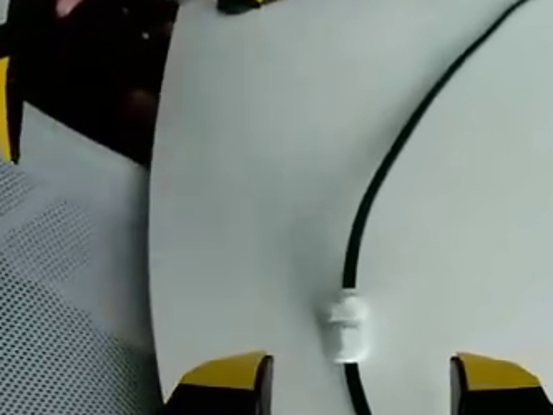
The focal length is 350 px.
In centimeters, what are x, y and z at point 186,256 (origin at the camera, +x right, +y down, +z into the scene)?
(-5.5, 3.0, 20.8)

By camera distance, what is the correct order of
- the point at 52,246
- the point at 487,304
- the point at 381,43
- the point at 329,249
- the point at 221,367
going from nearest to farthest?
the point at 221,367 < the point at 487,304 < the point at 329,249 < the point at 52,246 < the point at 381,43

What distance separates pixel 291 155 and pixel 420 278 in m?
0.111

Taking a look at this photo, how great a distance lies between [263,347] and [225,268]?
5.1 cm

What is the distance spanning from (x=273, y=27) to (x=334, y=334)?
0.950ft

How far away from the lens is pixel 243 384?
0.288ft

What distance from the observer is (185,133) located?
26.7 centimetres

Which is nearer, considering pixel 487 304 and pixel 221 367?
pixel 221 367

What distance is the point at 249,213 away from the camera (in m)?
0.209

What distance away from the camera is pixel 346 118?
0.224 m

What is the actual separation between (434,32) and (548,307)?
0.235 meters

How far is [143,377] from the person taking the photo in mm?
198

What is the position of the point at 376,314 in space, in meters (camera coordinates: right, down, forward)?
(0.045, 0.051, 0.156)

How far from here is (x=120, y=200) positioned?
0.849ft

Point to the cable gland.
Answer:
(344,329)

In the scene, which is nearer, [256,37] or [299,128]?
[299,128]

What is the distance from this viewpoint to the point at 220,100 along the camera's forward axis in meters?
0.276

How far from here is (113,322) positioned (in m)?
0.209
